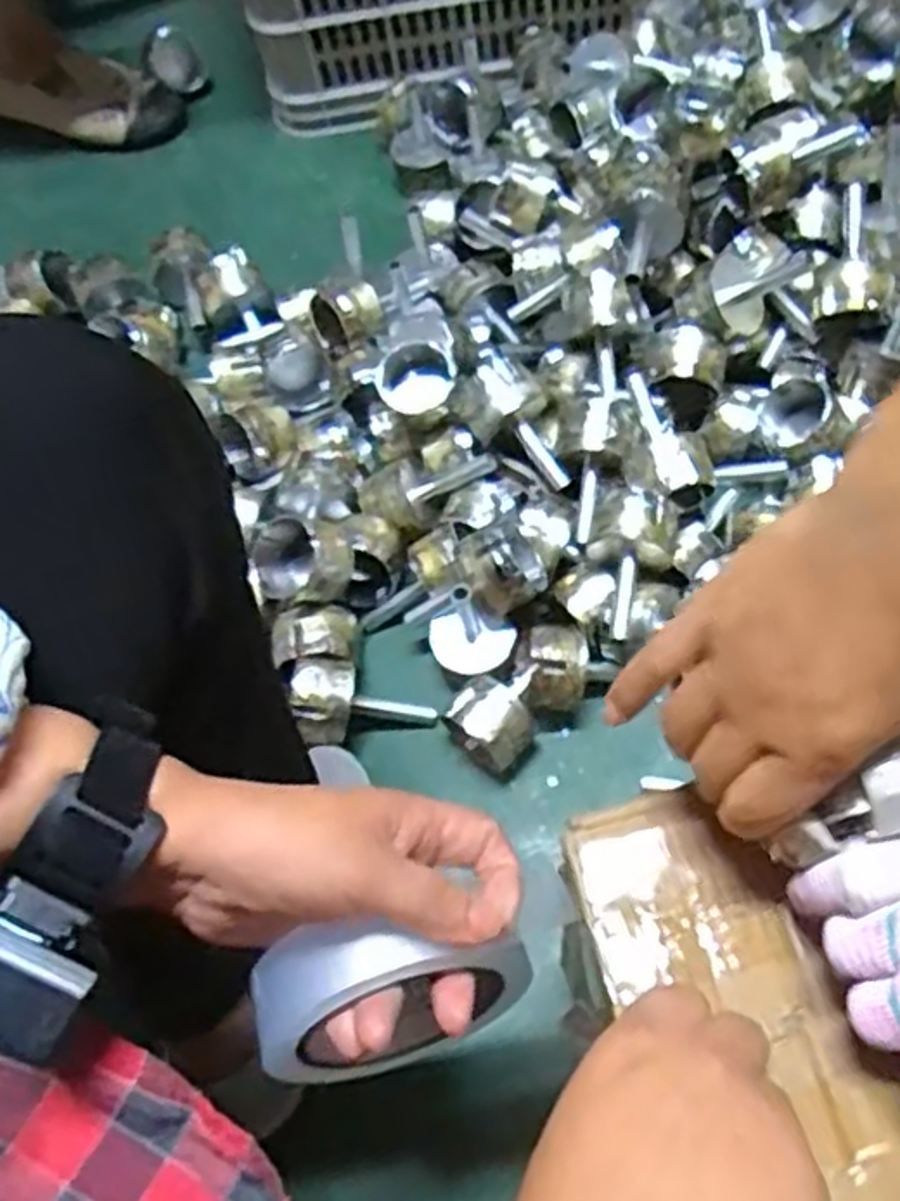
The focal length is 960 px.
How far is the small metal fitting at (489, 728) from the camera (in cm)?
68.2
